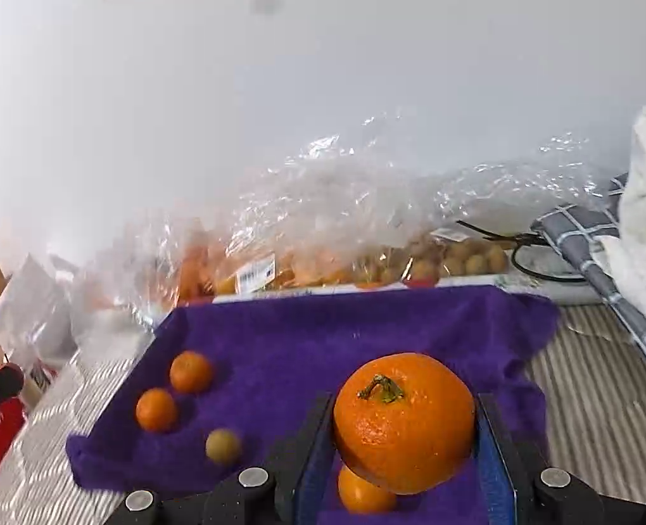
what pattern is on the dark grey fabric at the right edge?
It has a checked pattern of light lines on dark grey.
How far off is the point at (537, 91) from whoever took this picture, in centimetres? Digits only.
37.1
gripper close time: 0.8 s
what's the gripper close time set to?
0.8 s
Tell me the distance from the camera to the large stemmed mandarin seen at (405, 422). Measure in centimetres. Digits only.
9.1
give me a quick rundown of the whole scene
A gripper is holding an orange citrus fruit over a purple cloth, with a few more small fruits lying on the cloth. Behind it are clear plastic bags of fruit against a pale wall. Some checked and white fabric sits off to the right.
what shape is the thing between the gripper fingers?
round, slightly flattened
